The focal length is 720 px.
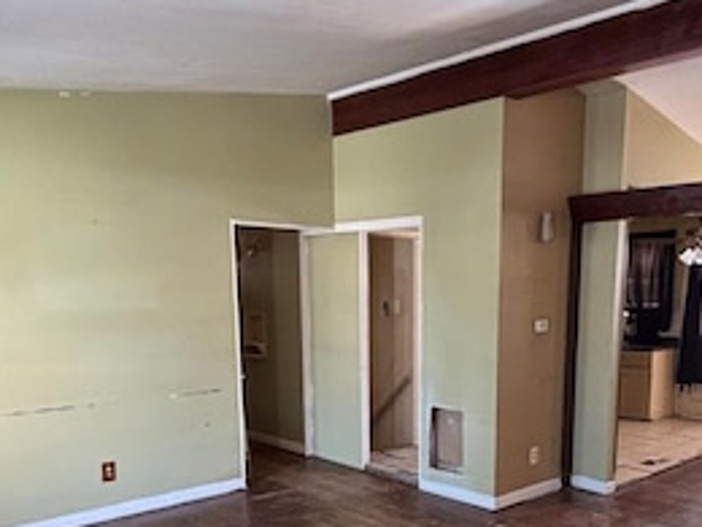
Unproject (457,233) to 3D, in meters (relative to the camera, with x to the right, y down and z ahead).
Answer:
(0.77, -0.17, 5.11)

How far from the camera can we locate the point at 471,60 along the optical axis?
4943 millimetres

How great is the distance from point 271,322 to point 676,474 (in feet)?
12.7

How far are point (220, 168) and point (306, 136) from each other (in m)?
0.82

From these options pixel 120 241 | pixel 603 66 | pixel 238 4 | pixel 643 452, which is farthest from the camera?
pixel 643 452

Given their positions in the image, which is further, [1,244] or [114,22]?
[1,244]

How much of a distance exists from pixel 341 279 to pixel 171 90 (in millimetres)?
1863

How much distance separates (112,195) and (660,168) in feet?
12.8

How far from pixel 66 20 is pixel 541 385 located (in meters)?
3.60

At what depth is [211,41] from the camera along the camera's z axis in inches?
157

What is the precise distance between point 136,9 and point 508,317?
285cm

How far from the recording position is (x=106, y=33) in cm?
368

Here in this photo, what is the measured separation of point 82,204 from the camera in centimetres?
487

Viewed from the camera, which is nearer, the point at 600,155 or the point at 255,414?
the point at 600,155

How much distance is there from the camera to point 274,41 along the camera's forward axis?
4.12 metres

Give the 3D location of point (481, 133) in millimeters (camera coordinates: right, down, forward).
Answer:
(896, -810, 4951)

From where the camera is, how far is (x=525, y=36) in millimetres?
4490

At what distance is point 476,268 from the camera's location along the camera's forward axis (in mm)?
4968

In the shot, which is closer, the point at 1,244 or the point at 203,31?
the point at 203,31

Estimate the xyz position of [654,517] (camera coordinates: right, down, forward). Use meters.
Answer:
(2.11, 1.75, 4.55)

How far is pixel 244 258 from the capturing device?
7073 mm

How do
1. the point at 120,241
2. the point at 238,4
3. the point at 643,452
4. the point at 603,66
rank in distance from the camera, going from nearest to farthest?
the point at 238,4
the point at 603,66
the point at 120,241
the point at 643,452

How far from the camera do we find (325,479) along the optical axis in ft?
18.7
